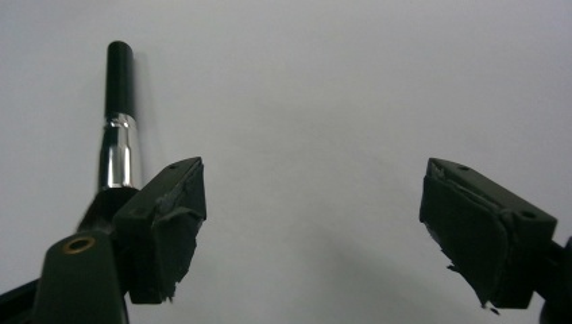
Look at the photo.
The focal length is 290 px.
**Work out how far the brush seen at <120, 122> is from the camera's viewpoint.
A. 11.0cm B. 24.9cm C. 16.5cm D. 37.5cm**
C

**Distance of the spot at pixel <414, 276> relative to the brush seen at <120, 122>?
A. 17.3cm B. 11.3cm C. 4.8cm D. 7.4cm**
A

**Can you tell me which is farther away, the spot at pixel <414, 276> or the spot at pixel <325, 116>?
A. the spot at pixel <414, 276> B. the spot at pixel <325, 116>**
B

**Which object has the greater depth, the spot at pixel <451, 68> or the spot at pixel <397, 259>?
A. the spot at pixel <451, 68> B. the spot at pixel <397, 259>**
A

